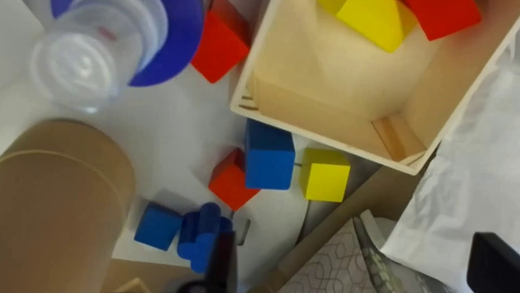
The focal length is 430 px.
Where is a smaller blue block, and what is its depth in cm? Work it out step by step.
Pixel: (158, 227)
Endpoints: (140, 219), (177, 234)
Size in the image = √((177 - 140)² + (234 - 219)²) = 40 px
Real size ≈ 3.2 cm
Distance = focal length × real size / size in the image = 430 × 3.2 / 40 = 34.4 cm
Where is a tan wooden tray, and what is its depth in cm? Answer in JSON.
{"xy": [315, 112], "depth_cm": 29.2}
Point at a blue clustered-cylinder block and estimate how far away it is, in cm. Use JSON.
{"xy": [204, 235], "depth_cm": 33.3}
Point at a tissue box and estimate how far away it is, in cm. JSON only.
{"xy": [326, 286], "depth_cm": 30.4}
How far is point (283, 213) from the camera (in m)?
0.37
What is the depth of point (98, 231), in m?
0.26
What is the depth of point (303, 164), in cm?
33.3
